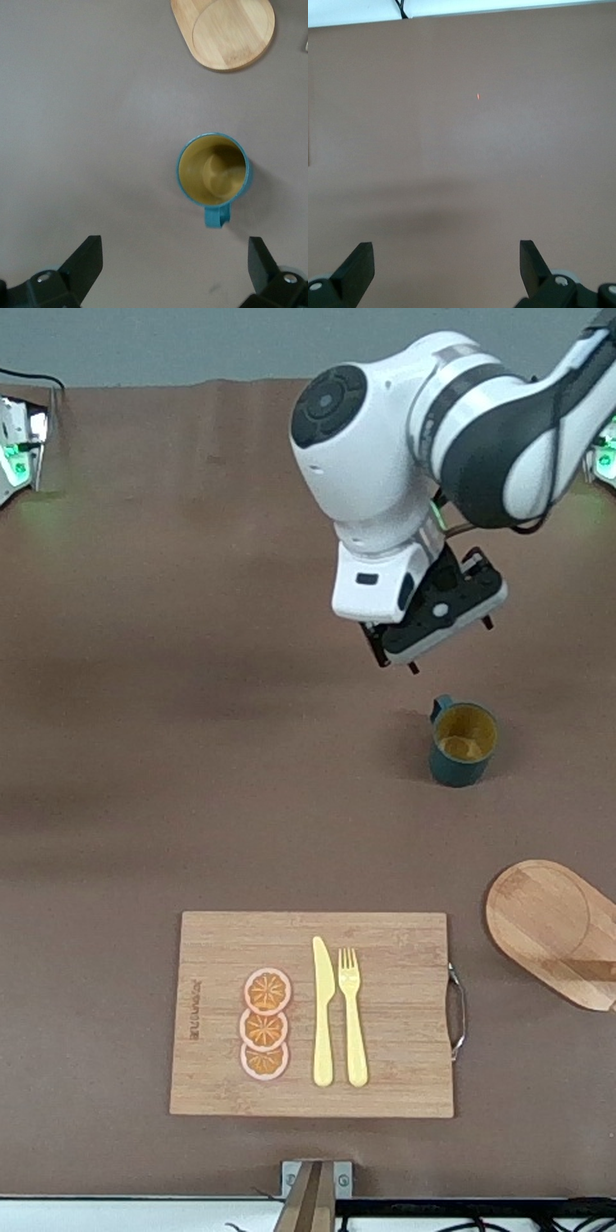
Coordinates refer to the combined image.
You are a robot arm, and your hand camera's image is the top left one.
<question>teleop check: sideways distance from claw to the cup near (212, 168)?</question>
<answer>0.042 meters right</answer>
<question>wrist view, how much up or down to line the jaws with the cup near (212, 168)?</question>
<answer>0.026 meters up</answer>
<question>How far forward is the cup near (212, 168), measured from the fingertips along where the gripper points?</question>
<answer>0.206 meters</answer>
